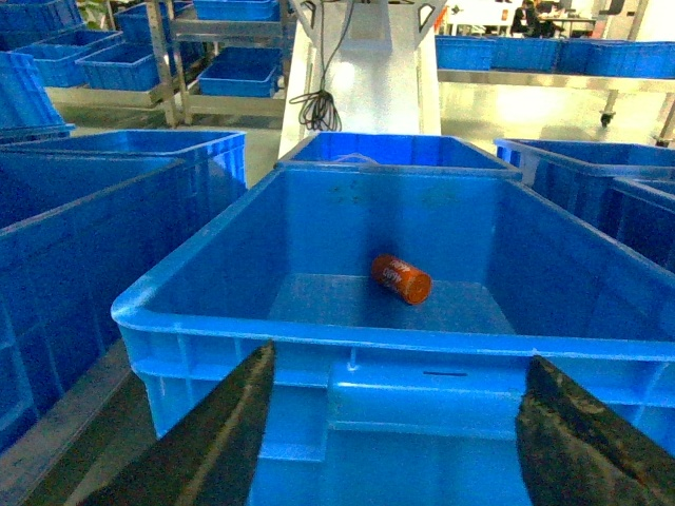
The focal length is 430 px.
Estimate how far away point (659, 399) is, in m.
0.19
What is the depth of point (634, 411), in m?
0.20
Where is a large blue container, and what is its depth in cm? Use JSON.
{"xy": [385, 380], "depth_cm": 18.6}
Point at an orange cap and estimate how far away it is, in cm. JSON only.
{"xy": [408, 281], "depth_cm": 53.6}
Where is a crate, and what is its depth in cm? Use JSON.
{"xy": [573, 174], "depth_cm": 64.4}
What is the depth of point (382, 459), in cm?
21.6
